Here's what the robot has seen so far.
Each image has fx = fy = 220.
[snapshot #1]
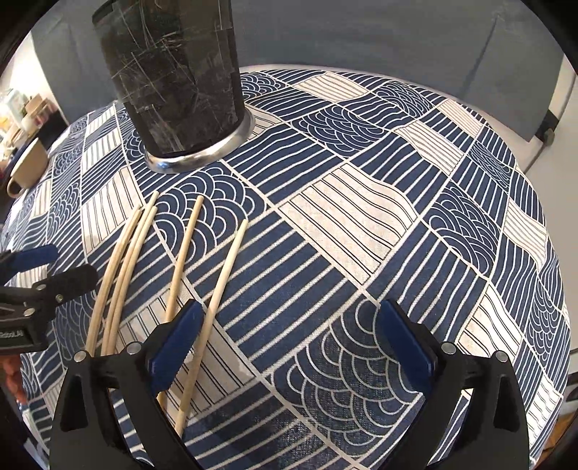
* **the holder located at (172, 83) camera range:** 10.3 centimetres.
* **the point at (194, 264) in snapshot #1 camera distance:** 12.8 centimetres.
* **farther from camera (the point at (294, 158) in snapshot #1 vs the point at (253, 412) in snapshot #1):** The point at (294, 158) in snapshot #1.
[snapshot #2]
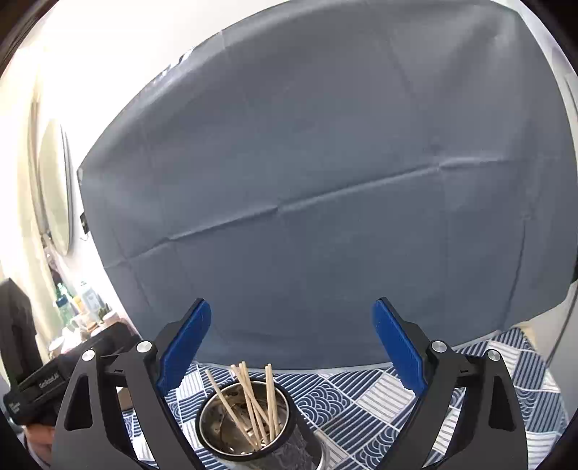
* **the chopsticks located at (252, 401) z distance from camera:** 19.7 centimetres.
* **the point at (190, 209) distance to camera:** 32.3 centimetres.
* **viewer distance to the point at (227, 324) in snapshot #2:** 38.6 centimetres.
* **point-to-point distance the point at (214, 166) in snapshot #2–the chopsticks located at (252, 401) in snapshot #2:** 30.4 centimetres.
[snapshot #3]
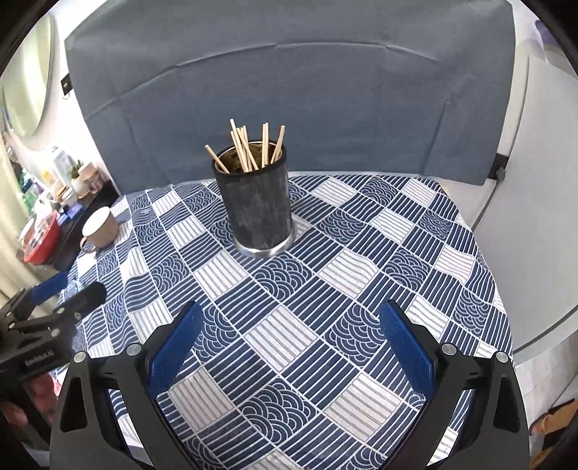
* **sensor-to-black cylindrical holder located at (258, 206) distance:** 30.2 centimetres.
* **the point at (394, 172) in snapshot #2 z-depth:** 23.1 centimetres.
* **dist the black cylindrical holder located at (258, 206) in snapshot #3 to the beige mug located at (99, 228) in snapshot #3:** 41.7 centimetres.
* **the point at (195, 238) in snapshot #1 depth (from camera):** 13.7 centimetres.
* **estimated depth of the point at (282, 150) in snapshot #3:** 29.9 centimetres.
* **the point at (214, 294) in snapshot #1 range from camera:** 11.9 centimetres.
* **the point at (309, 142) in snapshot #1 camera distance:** 18.0 centimetres.
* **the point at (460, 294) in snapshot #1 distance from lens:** 11.3 centimetres.
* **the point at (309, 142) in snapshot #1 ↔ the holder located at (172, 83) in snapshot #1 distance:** 12.3 centimetres.
